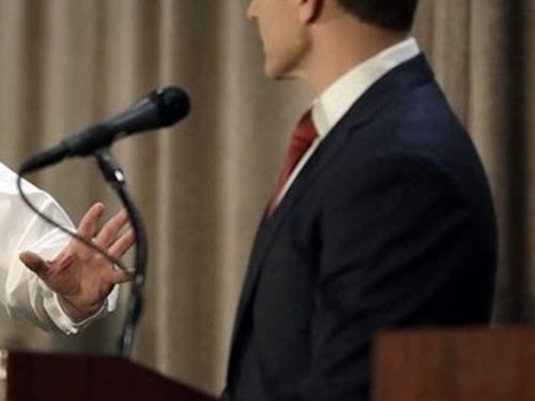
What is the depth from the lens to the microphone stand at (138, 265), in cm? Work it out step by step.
Edge pixels: (108, 147), (130, 354)
Actual size across the line of sight ≈ 31.7 cm
Size in the image = √((130 - 108)² + (354 - 147)²) = 208 px
Focal length ≈ 3740 px
Depth = focal length × actual size / size in the image = 3740 × 31.7 / 208 = 570.0 cm
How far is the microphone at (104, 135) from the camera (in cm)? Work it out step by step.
Edge pixels: (21, 165), (191, 102)
Actual size across the line of sight ≈ 27.9 cm
Size in the image = √((191 - 21)² + (165 - 102)²) = 181 px
Depth = focal length × actual size / size in the image = 3740 × 27.9 / 181 = 576.5 cm
